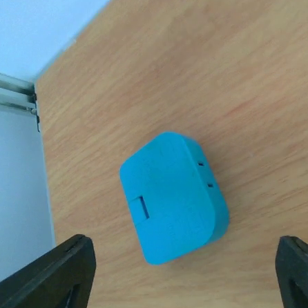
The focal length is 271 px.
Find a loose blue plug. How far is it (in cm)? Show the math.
Position in the image: (173, 198)
Endpoints: (147, 143), (194, 249)
Size in the image = √((194 − 147)² + (249 − 143)²) = 116 px
Physical size ≈ 6.3 cm
Distance from the camera = focal length × physical size ÷ size in the image = 271 × 6.3 ÷ 116 = 14.7 cm
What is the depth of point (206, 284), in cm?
14.5
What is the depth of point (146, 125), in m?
0.182
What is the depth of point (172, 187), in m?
0.143
